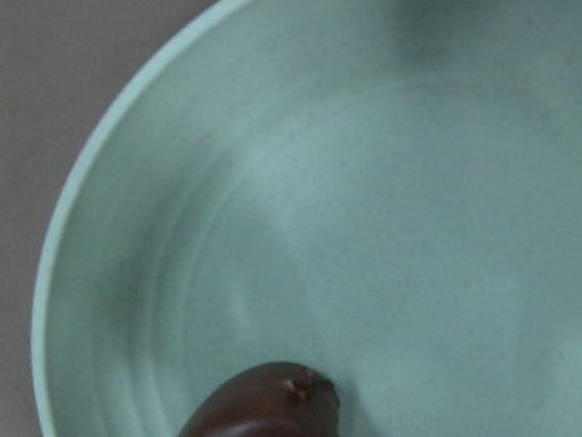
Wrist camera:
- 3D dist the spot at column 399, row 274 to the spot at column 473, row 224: 2.2 cm.
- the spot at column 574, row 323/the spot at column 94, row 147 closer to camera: The spot at column 94, row 147.
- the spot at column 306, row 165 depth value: 16.3 cm.
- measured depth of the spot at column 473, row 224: 16.4 cm.
